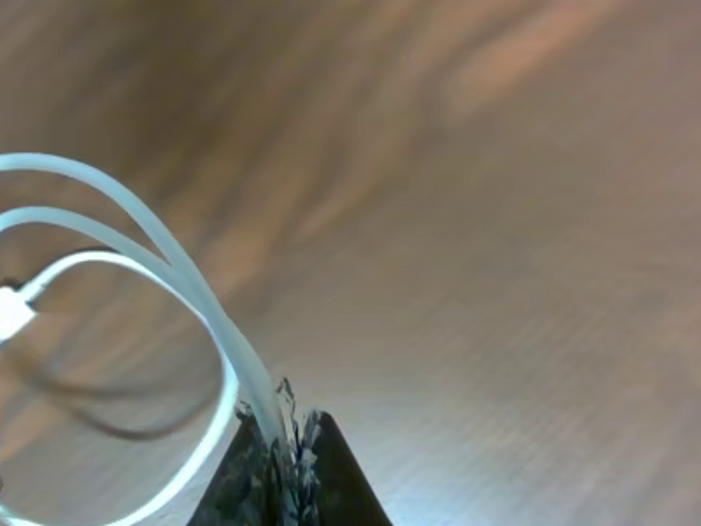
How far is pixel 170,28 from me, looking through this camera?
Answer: 0.200 m
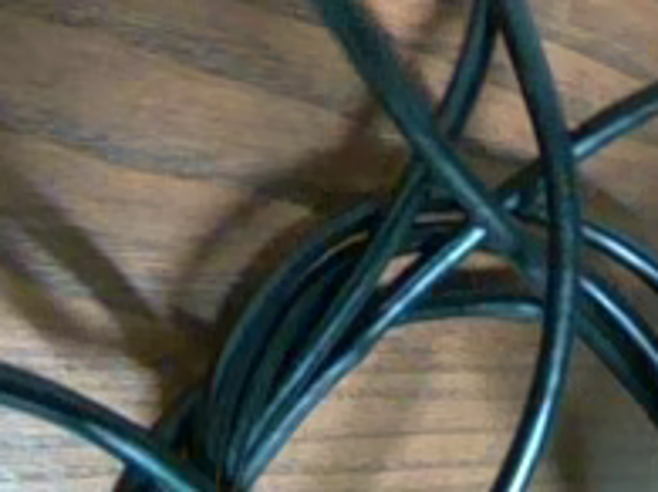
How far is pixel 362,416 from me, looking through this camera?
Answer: 0.169 m
